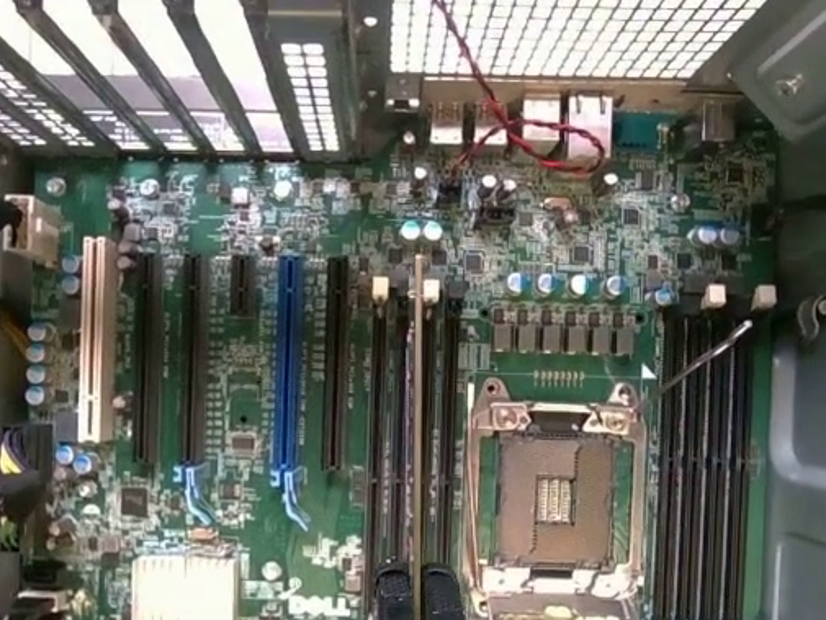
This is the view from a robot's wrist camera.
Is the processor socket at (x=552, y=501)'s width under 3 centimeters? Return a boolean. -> false
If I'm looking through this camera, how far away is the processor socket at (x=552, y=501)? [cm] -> about 27.6 centimeters
